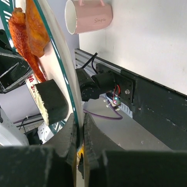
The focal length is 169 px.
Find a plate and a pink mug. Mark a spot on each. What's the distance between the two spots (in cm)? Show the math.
Plate: pixel (58, 58), depth ≈ 10.3 cm
Pink mug: pixel (89, 17), depth ≈ 40.7 cm
Offset in the image plane ≈ 16.8 cm
Depth offset = 40.7 − 10.3 = 30.4 cm
Distance = √(offset in the image plane² + depth offset²) = √(16.8² + 30.4²) = 34.7 cm
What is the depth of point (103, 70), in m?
0.555
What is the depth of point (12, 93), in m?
0.730
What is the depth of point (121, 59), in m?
0.464
